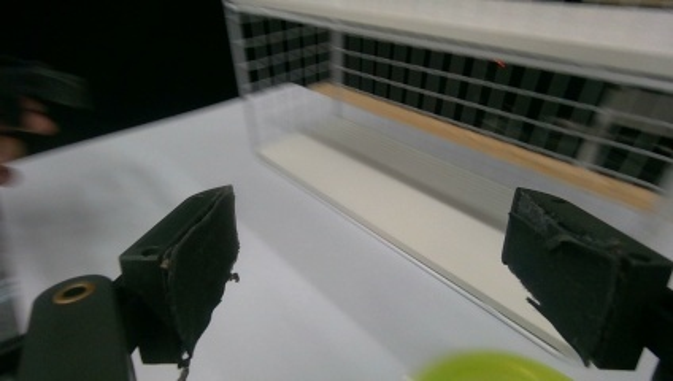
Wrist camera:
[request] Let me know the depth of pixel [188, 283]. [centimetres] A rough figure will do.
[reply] 7 centimetres.
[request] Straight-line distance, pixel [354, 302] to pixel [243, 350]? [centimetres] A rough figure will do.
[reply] 9 centimetres.
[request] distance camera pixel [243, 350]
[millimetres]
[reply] 248 millimetres.
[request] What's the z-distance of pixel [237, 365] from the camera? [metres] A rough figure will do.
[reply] 0.24 metres.
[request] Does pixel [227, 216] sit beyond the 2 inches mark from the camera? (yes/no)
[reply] Yes.
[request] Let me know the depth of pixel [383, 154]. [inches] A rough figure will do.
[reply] 18 inches.
